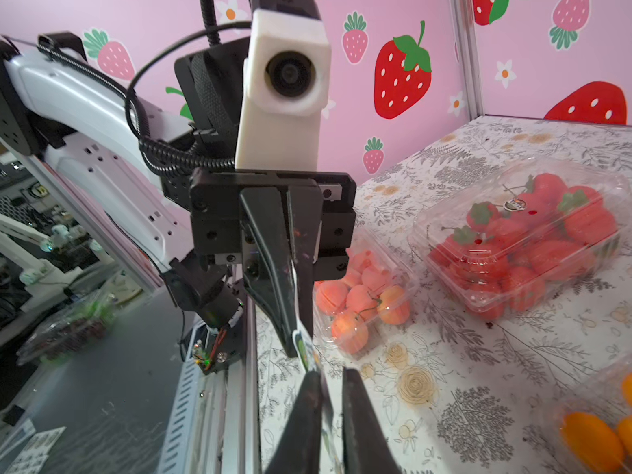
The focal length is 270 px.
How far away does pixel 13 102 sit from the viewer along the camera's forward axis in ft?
1.017

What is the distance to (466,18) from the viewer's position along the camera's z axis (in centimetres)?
67.7

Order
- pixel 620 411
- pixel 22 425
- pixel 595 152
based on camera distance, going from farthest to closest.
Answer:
pixel 22 425
pixel 595 152
pixel 620 411

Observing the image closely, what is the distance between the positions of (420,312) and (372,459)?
12.56 inches

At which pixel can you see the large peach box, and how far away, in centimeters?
[361, 297], 34.1 centimeters

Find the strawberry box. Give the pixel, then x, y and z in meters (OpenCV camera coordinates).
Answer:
(526,247), at (0.228, 0.010, 0.284)

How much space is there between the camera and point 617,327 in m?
0.242

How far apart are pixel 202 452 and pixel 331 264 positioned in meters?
0.320

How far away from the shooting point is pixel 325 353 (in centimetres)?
36.9

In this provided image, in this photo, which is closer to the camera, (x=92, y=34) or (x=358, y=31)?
(x=92, y=34)

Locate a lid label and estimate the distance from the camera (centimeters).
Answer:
(514,204), 29.4 centimeters

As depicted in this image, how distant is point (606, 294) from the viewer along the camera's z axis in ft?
0.873

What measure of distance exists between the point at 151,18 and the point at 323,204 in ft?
2.130

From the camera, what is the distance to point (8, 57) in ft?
0.959

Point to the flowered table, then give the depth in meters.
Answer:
(534, 352), 0.259 meters

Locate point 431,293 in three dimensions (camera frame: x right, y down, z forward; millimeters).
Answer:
(159, 71, 366)

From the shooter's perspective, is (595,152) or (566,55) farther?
(566,55)

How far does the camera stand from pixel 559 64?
0.531 m

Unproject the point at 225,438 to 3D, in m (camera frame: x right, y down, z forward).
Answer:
(-0.110, 0.230, 0.344)

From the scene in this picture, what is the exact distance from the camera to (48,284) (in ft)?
3.688

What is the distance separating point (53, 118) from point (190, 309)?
286mm
